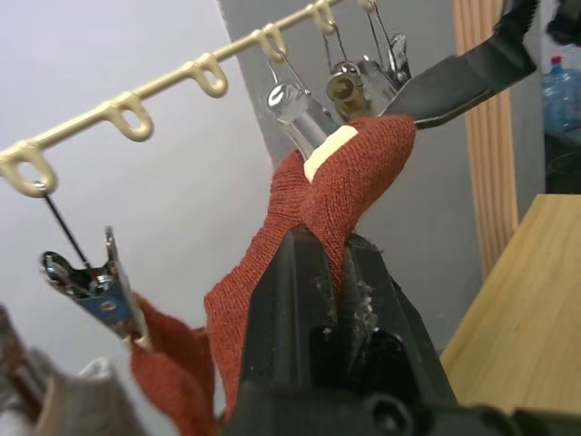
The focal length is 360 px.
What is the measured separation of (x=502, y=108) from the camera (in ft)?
1.261

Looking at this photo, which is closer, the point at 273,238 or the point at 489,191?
the point at 273,238

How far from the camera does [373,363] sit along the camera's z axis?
0.062 meters

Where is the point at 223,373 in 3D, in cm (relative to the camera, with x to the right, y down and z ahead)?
(-1.9, 4.4, 10.2)

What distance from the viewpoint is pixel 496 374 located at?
303mm

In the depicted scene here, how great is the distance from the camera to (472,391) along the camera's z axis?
299mm

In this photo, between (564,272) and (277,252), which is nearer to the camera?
(277,252)

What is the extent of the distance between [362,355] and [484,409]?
0.064 ft

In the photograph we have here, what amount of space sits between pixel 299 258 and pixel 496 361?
32.1 cm

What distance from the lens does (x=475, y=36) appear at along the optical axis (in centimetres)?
35.6

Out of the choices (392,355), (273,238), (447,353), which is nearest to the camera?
(392,355)

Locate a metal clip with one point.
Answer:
(295, 107)

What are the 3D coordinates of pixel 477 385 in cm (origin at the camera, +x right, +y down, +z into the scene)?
(15.8, 14.0, 30.1)

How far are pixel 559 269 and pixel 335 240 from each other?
39.9 centimetres

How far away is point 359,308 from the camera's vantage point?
0.067 meters

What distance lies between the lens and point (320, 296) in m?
0.067

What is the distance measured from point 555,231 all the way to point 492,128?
0.151 meters

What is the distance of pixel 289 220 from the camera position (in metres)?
0.103
